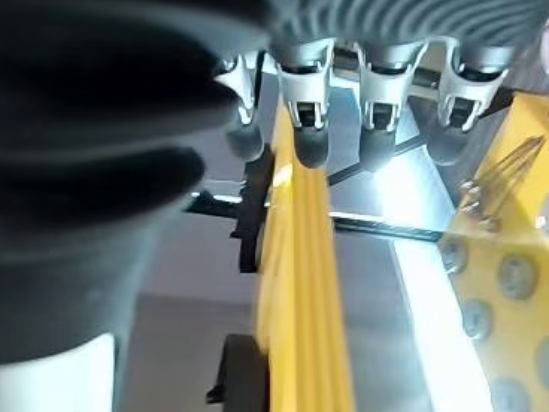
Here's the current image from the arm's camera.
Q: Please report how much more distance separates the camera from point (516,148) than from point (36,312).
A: 81.3 cm
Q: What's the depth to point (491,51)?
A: 10.8 cm
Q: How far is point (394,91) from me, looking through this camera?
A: 16.4 cm
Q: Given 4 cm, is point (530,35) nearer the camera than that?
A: nope
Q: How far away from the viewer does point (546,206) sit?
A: 76.5 cm
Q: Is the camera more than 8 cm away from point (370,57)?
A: yep
